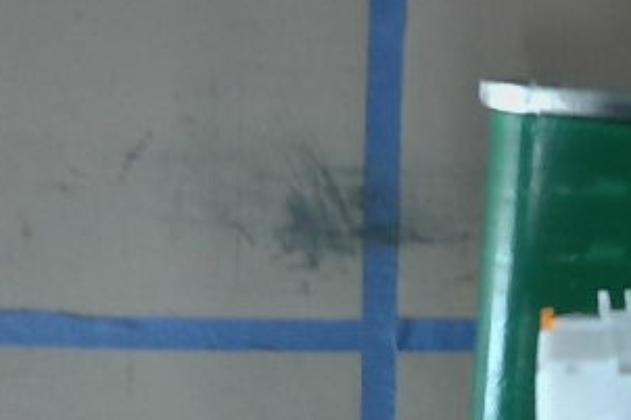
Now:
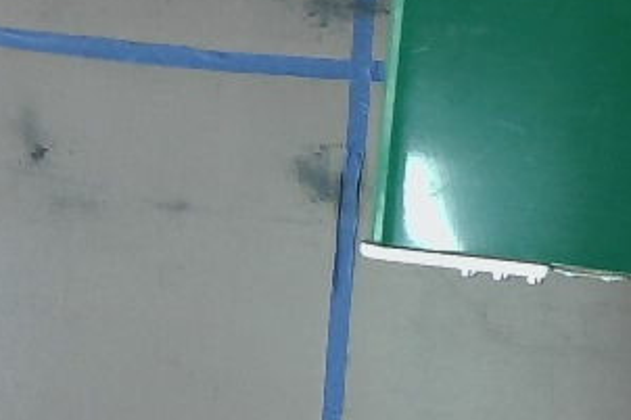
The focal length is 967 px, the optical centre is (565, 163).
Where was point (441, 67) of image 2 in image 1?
out of view
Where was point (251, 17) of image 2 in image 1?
[182, 259]
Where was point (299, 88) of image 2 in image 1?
[275, 371]
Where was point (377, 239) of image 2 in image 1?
out of view
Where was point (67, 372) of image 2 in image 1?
out of view
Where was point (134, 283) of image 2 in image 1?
out of view
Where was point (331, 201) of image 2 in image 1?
out of view
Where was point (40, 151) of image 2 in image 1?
out of view
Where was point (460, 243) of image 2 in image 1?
out of view
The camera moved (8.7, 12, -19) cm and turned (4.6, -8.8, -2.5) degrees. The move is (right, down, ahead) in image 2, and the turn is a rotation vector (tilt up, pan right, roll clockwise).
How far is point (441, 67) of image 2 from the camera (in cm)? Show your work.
In image 1: out of view, so can't triangulate
Estimated depth ~ 40.0 cm
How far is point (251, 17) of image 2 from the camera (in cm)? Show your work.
In image 1: (182, 259)
Lens distortion: small
With the camera's turn undone = (182, 259) rotated by (-4.6, 8.8, 2.5) degrees = (337, 319)
Shift in y = 319 - 17 = 302 px
Pixels from centre = 319 - 163 = 156 px
Depth = (focal length * move down - pixels from centre * move ahead) / shift = (967 * 12 - 156 * (-19)) / 302 = (11604 - (-2964)) / 302 = 14568 / 302 = 48.2 cm
